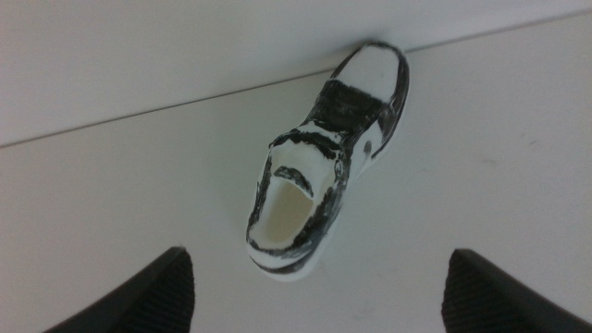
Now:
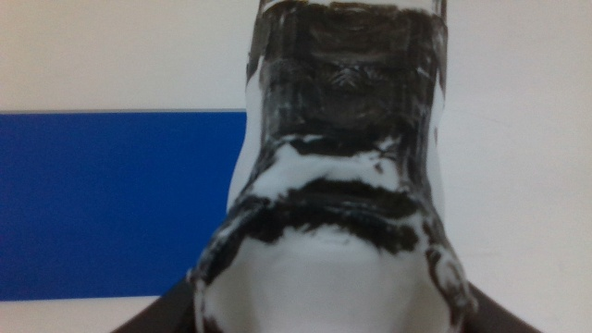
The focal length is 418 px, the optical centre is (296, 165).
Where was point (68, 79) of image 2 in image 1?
out of view
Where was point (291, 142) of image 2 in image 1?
moved
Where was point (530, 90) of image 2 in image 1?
out of view
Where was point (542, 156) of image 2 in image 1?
out of view
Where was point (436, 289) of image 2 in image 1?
on the gripper
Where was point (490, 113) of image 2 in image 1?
out of view
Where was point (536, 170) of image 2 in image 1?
out of view
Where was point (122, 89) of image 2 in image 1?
out of view
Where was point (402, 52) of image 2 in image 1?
moved
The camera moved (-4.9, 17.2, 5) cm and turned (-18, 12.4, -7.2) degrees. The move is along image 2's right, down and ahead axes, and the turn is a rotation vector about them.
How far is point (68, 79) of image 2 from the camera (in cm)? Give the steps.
In image 1: out of view, so can't triangulate
Depth by eye ≈ 22.9 cm
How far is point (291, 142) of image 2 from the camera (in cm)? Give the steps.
In image 1: it moved, so can't triangulate
Depth by eye ≈ 9.4 cm
